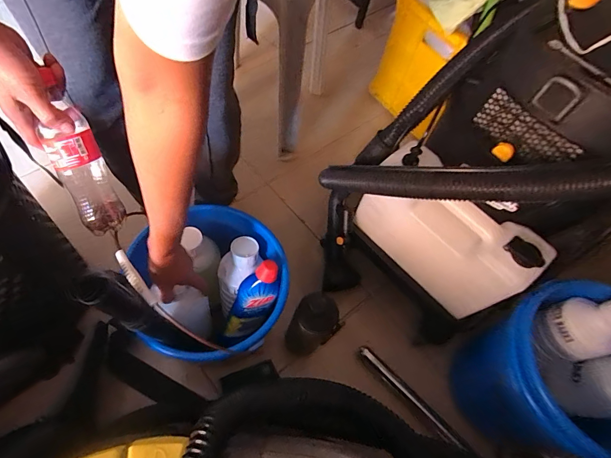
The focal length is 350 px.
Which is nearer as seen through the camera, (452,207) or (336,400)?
(336,400)

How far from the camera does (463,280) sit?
60.4 centimetres

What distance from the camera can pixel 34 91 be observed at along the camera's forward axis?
1.072 ft

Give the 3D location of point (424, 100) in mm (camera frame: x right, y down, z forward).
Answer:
(185, -202, 587)

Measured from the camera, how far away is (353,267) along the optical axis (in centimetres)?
78.1

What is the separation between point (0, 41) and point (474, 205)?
0.625 metres

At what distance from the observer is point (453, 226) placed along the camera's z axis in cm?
58.7

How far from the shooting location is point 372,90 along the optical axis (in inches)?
45.51

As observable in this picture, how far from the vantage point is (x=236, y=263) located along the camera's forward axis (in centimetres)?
58.5

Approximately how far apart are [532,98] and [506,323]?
338 mm

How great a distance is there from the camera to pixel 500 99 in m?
0.521

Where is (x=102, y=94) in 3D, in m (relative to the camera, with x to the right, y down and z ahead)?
(-0.296, -0.196, 0.491)

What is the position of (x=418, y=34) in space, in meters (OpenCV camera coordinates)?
(0.285, -0.500, 0.966)

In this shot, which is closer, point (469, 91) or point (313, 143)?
point (469, 91)

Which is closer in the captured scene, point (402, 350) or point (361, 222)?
point (361, 222)

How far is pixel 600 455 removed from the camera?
48.3 centimetres

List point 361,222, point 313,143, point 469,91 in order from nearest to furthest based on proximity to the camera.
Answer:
point 469,91 < point 361,222 < point 313,143

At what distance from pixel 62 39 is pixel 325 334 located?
558 millimetres

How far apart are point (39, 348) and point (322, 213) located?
68.4 cm

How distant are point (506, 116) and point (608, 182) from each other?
0.476 ft

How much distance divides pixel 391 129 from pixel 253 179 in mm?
444

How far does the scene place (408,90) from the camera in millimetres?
1049

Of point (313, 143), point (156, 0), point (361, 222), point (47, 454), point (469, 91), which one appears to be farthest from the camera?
point (313, 143)
